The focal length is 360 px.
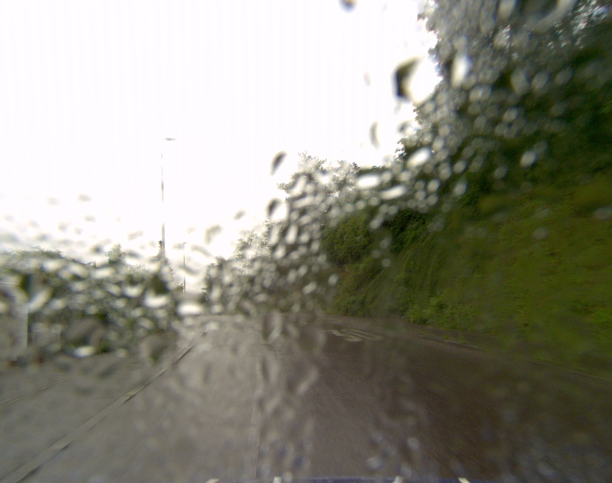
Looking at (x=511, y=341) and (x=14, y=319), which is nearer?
(x=511, y=341)

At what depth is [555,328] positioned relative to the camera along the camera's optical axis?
8.54 meters

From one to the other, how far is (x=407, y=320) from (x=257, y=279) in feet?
126

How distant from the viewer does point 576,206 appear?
1020 centimetres

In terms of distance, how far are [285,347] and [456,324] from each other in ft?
19.2

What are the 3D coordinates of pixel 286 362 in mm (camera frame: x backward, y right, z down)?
(-8363, -508, 2924)

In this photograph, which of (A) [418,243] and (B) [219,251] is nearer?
(A) [418,243]

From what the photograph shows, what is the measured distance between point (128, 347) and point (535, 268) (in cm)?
1173

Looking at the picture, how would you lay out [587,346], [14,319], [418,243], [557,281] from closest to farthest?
[587,346] → [557,281] → [14,319] → [418,243]

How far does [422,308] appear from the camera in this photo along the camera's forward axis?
1495 cm

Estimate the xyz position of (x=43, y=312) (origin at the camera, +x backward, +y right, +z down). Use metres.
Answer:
(-13.86, -10.95, 2.91)

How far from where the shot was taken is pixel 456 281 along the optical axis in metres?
13.9

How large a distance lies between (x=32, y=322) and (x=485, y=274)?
59.4 ft

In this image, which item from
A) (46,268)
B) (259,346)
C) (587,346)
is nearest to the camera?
(587,346)

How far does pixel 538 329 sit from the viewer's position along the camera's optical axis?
875 centimetres

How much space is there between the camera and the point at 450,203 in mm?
16574

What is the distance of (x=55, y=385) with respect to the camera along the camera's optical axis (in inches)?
245

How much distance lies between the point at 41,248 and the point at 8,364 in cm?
1121

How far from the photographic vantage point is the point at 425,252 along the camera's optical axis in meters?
17.2

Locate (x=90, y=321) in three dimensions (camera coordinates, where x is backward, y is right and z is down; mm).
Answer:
(-12790, -8233, 3018)

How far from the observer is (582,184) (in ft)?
35.8

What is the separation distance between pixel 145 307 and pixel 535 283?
39.9 feet

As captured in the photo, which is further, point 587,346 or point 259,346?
point 259,346
